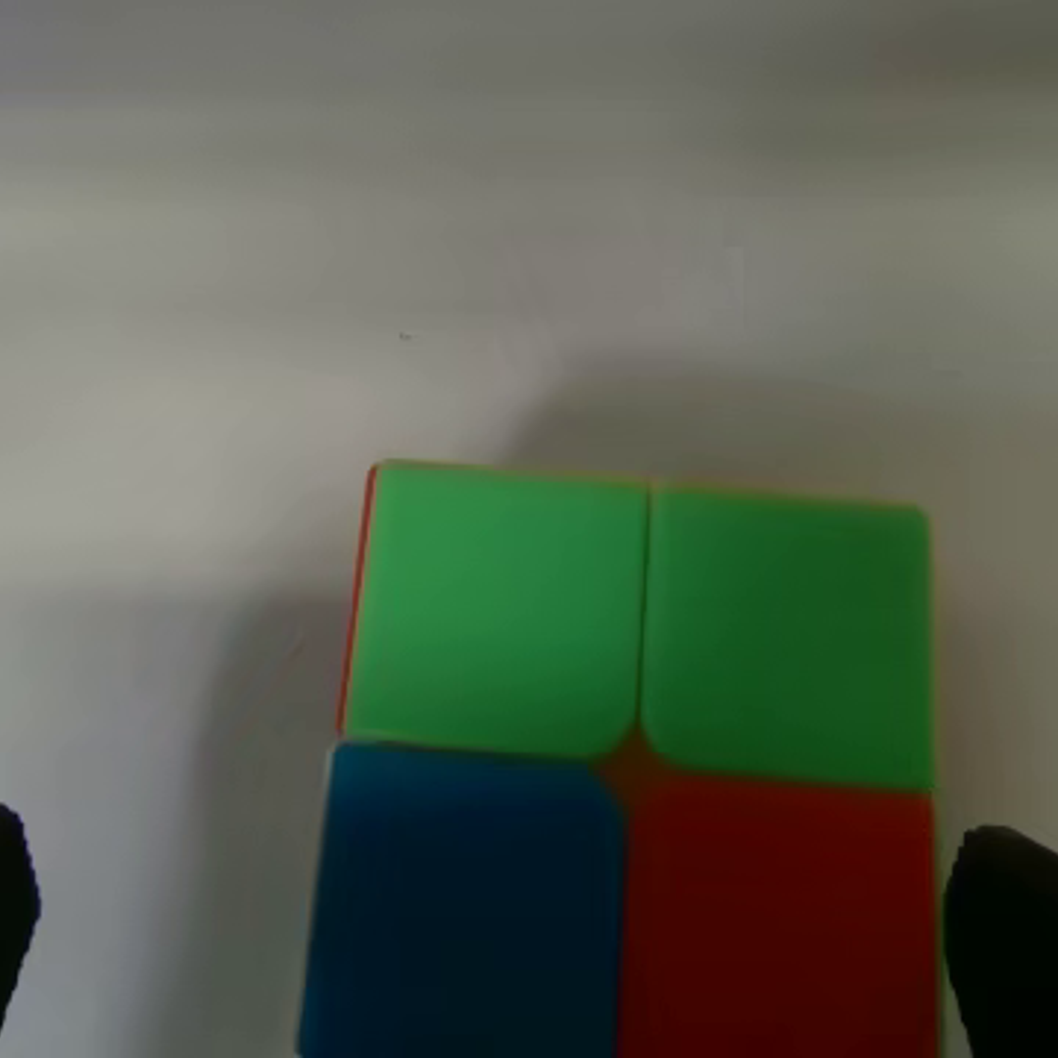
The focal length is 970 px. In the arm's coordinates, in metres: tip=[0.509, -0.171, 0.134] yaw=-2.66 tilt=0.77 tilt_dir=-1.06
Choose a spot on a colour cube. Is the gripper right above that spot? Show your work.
Colour cube: at (627, 771)
Where the gripper would land: (491, 833)
Error right in the picture ≈ 0.014 m
Error up in the picture ≈ 0.006 m
Picture right, in the arm's axes = (cos(yaw), sin(yaw)) = (cos(-2.66), sin(-2.66)) = (-0.886, -0.463)
Picture up, in the arm's axes = (-sin(yaw), cos(yaw)) = (0.463, -0.886)
Move = error right * picture right + error up * picture up = 0.014 * (-0.886, -0.463) + 0.006 * (0.463, -0.886) = (-0.010, -0.012) m
Goal = tip + move = (0.509, -0.171) + (-0.010, -0.012) = (0.499, -0.183) m
Length of the move = sqrt((-0.010)^2 + (-0.012)^2) = 0.016 m
Lined up (within 0.02 m)? 0.016 < 0.02, so yes
